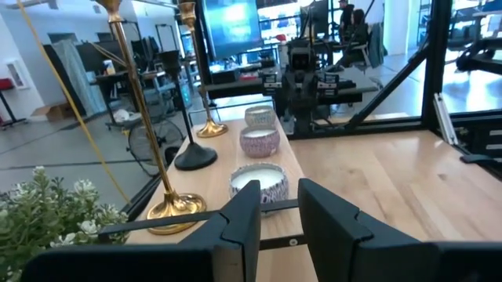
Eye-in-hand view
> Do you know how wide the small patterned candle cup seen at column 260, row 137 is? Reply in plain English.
In reality, the small patterned candle cup seen at column 260, row 137 is 5.9cm wide.
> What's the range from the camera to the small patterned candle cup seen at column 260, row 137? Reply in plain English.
The z-distance from the camera to the small patterned candle cup seen at column 260, row 137 is 36.8cm.
